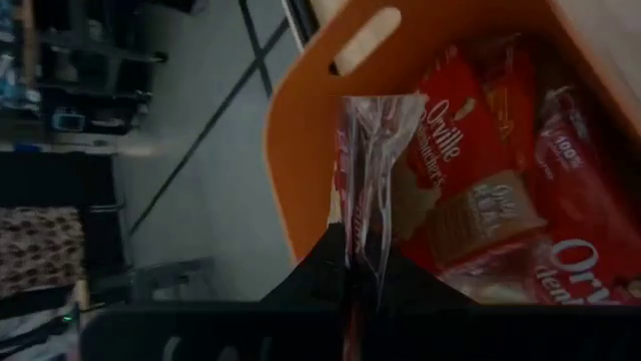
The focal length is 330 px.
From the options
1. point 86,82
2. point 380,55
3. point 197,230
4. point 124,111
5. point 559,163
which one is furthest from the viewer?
point 124,111

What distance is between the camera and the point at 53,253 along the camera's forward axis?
3501mm

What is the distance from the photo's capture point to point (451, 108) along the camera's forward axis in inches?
7.16

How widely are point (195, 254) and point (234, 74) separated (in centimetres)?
150.6

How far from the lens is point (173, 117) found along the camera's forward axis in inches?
117.49

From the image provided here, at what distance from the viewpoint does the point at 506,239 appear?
0.504 feet

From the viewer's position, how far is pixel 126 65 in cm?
323.4

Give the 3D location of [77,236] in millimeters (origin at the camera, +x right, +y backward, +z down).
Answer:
(-2811, -3678, 607)

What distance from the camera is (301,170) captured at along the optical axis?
0.234 meters

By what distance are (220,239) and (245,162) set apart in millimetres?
657

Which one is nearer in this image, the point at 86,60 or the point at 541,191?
the point at 541,191

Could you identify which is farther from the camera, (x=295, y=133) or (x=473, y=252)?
(x=295, y=133)

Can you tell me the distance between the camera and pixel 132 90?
130.82 inches

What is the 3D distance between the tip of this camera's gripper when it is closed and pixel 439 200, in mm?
88

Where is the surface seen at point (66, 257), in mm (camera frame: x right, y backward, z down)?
(-2852, -3569, 823)

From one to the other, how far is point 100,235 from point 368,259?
4.624 metres

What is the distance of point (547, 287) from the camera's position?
0.145 meters

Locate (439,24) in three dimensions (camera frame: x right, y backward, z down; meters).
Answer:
(0.076, -0.209, -0.103)

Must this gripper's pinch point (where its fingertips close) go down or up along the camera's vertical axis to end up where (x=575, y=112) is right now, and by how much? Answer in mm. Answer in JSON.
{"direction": "up", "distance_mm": 52}

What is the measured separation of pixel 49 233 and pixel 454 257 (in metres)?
4.572

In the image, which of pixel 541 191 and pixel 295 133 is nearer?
pixel 541 191

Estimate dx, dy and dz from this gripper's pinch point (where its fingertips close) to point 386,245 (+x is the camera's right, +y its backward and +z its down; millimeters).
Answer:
(6, 28, -3)

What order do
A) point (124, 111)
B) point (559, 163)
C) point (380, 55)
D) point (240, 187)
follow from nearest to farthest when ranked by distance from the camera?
point (559, 163) → point (380, 55) → point (240, 187) → point (124, 111)

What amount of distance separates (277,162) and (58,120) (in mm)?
3966

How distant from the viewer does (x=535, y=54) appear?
0.175 meters

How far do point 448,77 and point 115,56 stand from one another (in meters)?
3.592

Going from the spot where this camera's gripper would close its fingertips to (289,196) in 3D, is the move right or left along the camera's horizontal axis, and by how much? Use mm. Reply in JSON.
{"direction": "left", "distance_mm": 33}
